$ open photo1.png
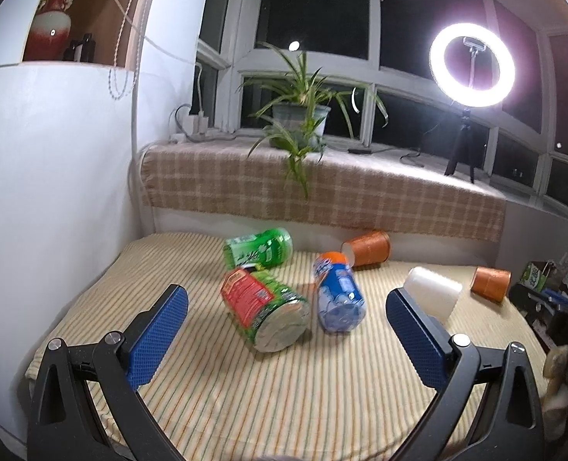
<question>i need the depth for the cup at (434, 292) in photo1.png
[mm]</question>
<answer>306 mm</answer>
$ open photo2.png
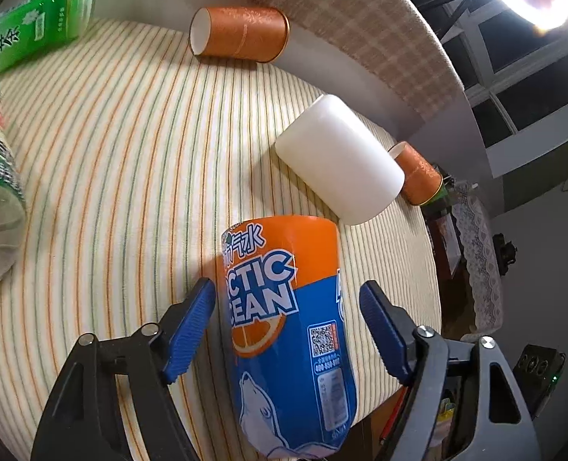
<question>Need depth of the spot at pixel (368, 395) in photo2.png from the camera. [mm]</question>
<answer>183 mm</answer>
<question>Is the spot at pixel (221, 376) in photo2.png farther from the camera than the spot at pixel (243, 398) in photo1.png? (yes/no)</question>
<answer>No</answer>
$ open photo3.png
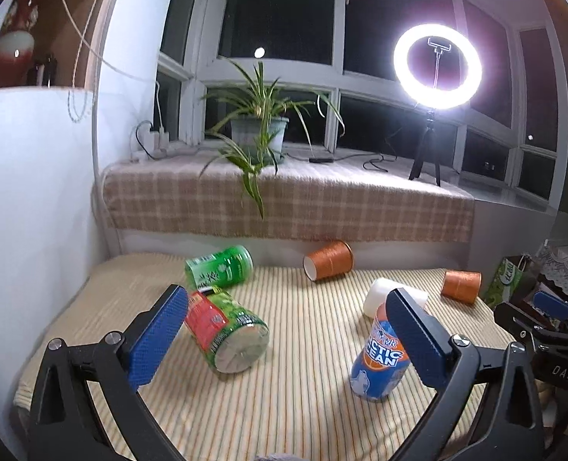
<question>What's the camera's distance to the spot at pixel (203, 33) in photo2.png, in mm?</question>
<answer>150 mm</answer>
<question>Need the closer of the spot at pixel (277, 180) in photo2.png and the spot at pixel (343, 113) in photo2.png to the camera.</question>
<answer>The spot at pixel (343, 113) in photo2.png</answer>
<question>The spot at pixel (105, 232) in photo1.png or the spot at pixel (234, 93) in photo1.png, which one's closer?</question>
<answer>The spot at pixel (105, 232) in photo1.png</answer>
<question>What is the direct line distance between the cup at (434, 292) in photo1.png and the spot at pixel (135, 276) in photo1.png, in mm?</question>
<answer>496 mm</answer>
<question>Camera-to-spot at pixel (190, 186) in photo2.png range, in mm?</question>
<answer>144 mm</answer>
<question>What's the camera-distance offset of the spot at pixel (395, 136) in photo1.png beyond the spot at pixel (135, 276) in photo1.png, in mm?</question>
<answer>752 mm</answer>
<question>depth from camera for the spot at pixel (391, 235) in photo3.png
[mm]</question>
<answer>511 mm</answer>
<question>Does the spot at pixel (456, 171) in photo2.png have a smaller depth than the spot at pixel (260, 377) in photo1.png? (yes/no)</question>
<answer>No</answer>
